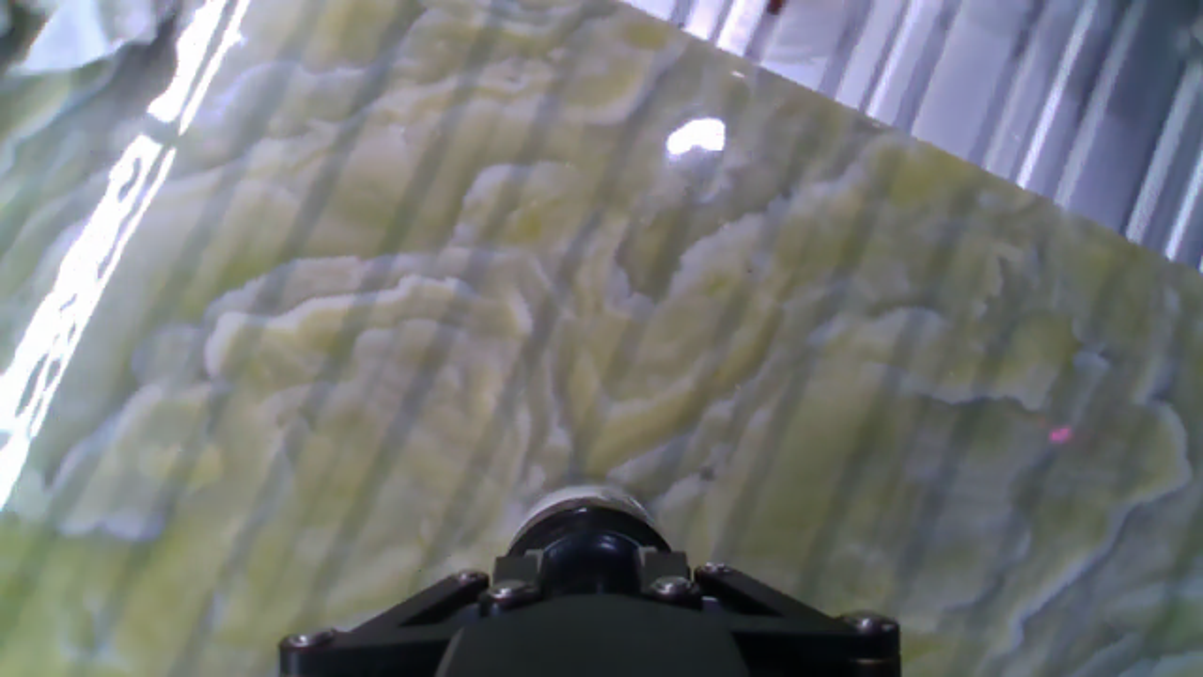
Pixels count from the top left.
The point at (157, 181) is 0.0 cm above the work surface.
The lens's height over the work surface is 39.4 cm.
